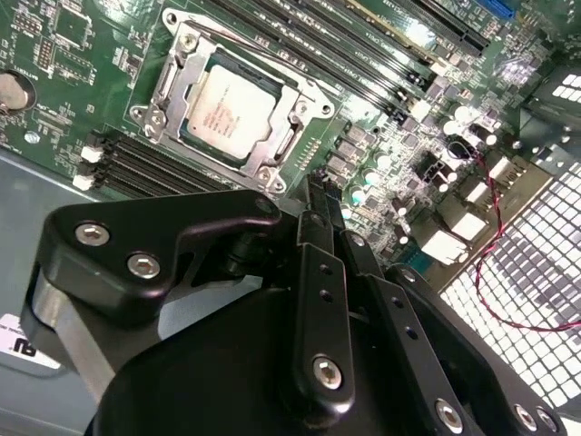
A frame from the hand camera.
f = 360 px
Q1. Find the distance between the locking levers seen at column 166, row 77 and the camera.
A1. About 0.193 meters from the camera.

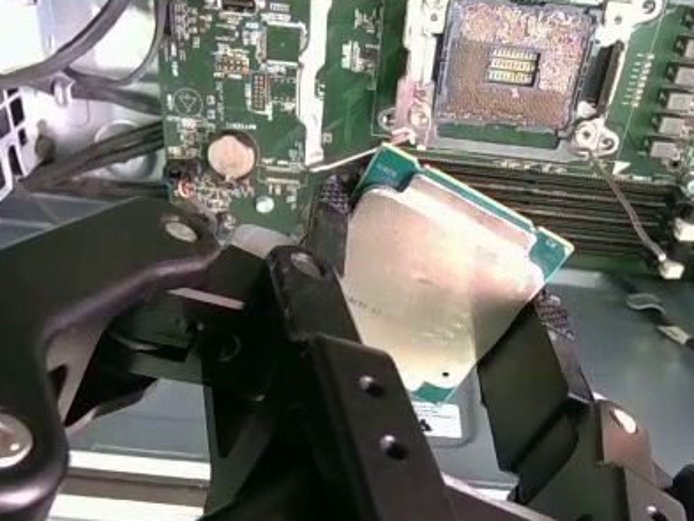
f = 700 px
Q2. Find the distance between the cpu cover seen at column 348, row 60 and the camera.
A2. About 0.289 meters from the camera.

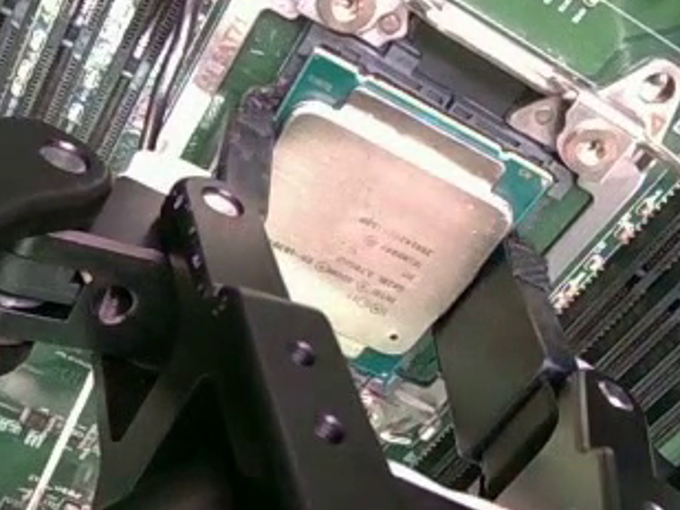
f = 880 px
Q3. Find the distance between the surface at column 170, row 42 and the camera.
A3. About 0.138 meters from the camera.

